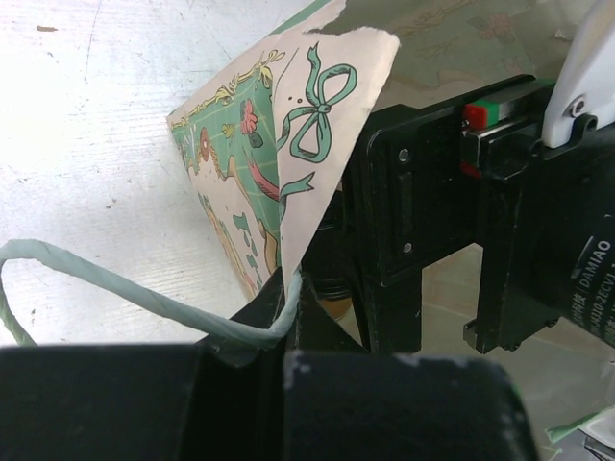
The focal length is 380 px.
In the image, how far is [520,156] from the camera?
9.7 centimetres

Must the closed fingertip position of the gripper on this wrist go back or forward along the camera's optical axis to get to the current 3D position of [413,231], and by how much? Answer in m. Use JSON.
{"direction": "back", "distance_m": 0.037}

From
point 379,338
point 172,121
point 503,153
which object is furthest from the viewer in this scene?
point 172,121

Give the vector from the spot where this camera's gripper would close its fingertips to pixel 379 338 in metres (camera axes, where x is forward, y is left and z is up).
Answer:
(-0.010, -0.032, -0.021)

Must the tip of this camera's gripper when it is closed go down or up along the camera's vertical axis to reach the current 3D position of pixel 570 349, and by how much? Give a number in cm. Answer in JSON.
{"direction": "down", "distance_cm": 4.3}

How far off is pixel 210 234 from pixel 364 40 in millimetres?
274

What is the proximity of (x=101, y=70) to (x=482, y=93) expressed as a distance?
0.936 feet

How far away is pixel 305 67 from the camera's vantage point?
98 mm

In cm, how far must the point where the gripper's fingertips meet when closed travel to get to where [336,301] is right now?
13.0

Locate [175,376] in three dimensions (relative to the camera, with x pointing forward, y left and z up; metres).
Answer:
(0.032, 0.011, -0.012)

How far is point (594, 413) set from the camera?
18.5 centimetres

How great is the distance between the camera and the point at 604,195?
0.099 meters

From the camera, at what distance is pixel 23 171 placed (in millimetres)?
273

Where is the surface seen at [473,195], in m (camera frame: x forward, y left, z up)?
(0.117, -0.052, 0.012)

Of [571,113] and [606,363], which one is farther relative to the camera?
[606,363]

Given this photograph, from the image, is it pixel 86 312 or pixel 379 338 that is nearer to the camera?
pixel 379 338

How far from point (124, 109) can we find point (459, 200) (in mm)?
275

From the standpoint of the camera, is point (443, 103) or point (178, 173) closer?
point (443, 103)

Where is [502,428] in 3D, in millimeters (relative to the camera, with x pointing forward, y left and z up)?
(30, -16, -15)

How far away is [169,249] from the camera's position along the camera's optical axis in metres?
0.325

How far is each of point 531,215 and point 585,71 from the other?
0.037m

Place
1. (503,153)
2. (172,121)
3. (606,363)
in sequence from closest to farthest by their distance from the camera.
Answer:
(503,153) < (606,363) < (172,121)

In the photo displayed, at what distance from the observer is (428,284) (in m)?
0.285

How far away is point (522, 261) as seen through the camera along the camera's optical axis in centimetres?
11.2

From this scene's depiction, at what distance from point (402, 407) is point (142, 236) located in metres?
0.319

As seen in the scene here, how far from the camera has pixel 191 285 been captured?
33.8cm

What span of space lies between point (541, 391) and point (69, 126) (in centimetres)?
35.2
